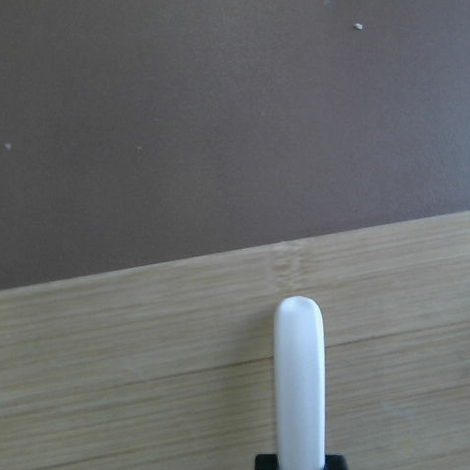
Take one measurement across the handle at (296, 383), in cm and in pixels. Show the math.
True size ≈ 1.5 cm
Edge pixels: (275, 383), (324, 383)
Size in pixels = 324 - 275 = 49 px
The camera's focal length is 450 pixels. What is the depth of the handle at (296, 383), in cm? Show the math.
Distance = focal length × true size / size in pixels = 450 × 1.5 / 49 = 13.8 cm
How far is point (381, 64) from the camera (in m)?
0.213
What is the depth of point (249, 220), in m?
0.194
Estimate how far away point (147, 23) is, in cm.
21.1
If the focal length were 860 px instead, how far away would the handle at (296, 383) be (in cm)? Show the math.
Distance = focal length × true size / size in pixels = 860 × 1.5 / 49 = 26.3 cm
